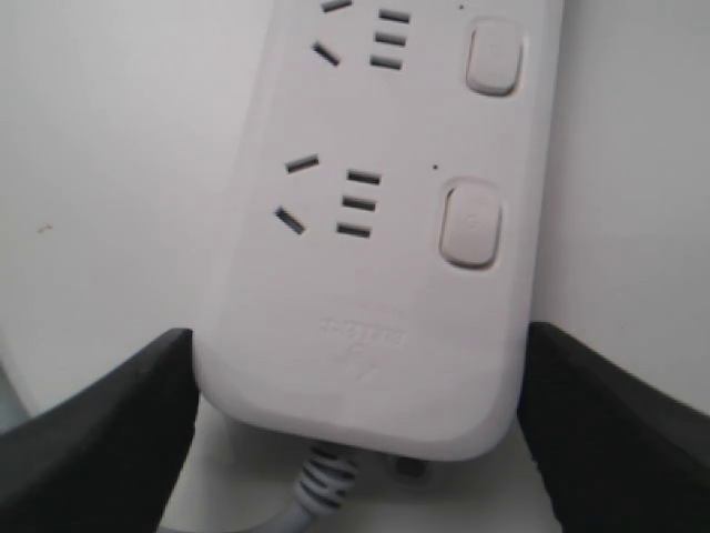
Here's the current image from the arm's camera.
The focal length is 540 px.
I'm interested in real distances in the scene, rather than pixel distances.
| point-to-point distance point 445,512–point 305,142 | 9.6 centimeters |
| larger camera distance point 374,460 or point 673,99 | point 673,99 |
| point 359,371 camera depth | 10.6 centimeters |
| point 365,260 distance from viewpoint | 11.1 centimeters |
